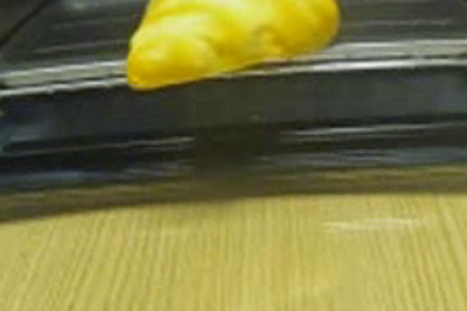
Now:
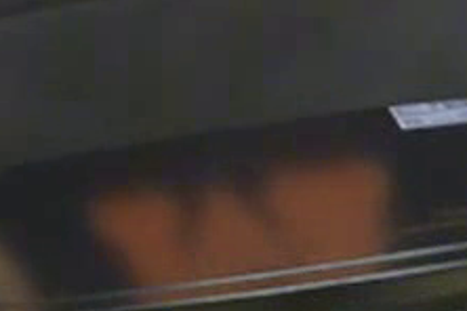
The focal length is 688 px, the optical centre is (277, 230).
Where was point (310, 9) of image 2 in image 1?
out of view
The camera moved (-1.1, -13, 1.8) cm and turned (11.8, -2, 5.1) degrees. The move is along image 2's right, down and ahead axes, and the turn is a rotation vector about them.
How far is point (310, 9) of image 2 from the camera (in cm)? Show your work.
Same point in image 1: out of view, so can't triangulate
Estimated depth ≈ 76.8 cm
